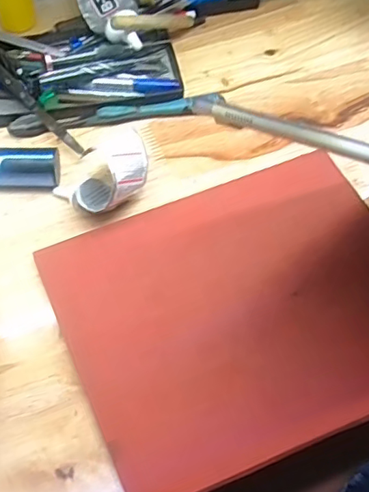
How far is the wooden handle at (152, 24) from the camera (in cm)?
46.2
